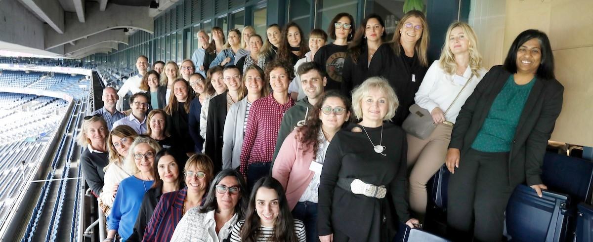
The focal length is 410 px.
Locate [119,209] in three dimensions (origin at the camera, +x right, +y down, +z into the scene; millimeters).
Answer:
(-1305, 650, 3041)

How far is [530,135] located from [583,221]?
1.67ft

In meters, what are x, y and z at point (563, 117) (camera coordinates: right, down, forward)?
(1.68, -0.02, 2.59)

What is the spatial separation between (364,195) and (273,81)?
3.97 ft

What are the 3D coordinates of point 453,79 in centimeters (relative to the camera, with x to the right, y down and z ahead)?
(102, -27, 267)

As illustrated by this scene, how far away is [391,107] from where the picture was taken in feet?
7.86

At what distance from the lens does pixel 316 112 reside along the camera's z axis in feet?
8.55

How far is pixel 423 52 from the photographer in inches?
119

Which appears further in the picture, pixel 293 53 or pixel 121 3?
pixel 121 3

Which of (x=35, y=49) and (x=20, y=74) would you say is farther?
(x=20, y=74)

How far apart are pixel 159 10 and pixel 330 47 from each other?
46.0ft

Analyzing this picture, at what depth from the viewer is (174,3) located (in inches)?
543

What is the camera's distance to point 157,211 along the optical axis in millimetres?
2650

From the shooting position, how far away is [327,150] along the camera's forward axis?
2371mm

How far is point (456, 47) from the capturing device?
266cm

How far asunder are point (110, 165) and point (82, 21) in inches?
641

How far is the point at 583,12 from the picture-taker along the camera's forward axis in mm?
2506

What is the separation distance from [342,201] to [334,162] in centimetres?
23

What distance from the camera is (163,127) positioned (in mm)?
3986

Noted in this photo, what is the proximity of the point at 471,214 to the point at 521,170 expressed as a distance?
0.39 metres

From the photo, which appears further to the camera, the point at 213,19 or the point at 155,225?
the point at 213,19

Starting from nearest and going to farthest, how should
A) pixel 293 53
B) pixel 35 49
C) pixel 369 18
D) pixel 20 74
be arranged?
pixel 369 18 < pixel 293 53 < pixel 35 49 < pixel 20 74

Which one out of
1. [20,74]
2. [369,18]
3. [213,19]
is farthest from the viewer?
[20,74]
